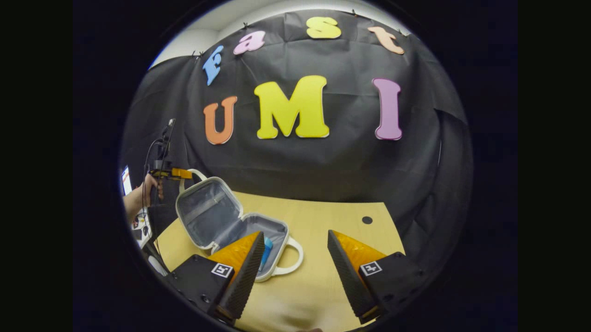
Please report the distance between the lens and the worktop at (x=332, y=221).
A. 0.610 m
B. 0.178 m
C. 0.330 m
D. 0.096 m
Answer: A.
From where the camera sits, does the point at (x=307, y=270) lie nearer than the point at (x=181, y=126)?
A. Yes
B. No
Answer: A.
Say the depth of the point at (x=184, y=140).
A. 0.652 m
B. 0.916 m
C. 1.285 m
Answer: B.
Which lies at a shorter distance from the camera: the point at (x=382, y=142) or the point at (x=224, y=173)?
A. the point at (x=224, y=173)
B. the point at (x=382, y=142)
Answer: B.
Taking the point at (x=373, y=130) as the closer one, how much farther is the point at (x=276, y=127)?
A. 0.059 m
B. 0.125 m
Answer: B.
Distance of the point at (x=307, y=270) relative to the point at (x=373, y=130)?
A. 0.685 m
B. 1.035 m
Answer: A.
